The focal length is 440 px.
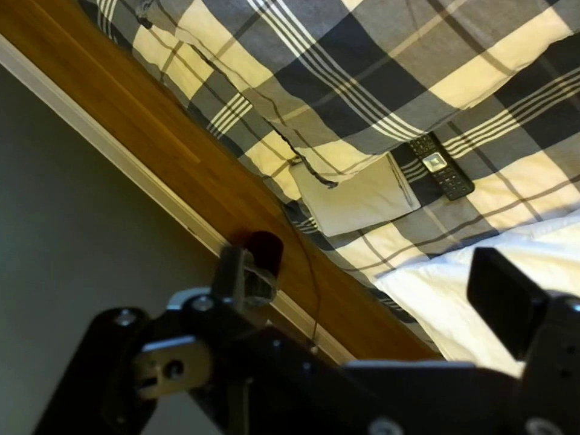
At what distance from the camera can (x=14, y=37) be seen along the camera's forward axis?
1.92 metres

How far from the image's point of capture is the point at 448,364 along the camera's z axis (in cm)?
10.0

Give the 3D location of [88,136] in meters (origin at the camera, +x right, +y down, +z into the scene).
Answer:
(-0.954, -0.385, 2.059)

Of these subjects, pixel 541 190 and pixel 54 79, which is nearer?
pixel 541 190

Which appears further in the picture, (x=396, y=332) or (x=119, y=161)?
(x=396, y=332)

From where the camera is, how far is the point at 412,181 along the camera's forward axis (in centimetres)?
88.3

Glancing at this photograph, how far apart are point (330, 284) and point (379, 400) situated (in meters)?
2.29

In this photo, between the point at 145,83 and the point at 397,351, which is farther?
the point at 397,351

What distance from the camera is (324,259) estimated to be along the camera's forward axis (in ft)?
7.32

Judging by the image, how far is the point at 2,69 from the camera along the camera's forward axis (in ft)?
6.25

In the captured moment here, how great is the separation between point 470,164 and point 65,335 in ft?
4.74

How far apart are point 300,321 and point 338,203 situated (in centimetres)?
169.5

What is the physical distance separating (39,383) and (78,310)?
0.29 m

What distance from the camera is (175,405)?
1725mm

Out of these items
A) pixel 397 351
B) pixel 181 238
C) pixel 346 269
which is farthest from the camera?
pixel 397 351

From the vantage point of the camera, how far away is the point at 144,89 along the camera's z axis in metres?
1.89

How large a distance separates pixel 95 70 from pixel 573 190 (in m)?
1.83

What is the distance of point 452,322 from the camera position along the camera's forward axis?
3.246ft

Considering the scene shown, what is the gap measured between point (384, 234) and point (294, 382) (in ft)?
3.04

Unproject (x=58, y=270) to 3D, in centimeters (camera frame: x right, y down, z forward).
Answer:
(-88.3, 20.2, 165.5)

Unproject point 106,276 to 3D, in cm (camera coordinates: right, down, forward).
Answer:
(-75.7, 24.3, 179.0)

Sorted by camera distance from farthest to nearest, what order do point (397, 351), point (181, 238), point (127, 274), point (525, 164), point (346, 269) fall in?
point (397, 351) > point (181, 238) > point (127, 274) > point (346, 269) > point (525, 164)

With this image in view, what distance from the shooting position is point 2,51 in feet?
6.31
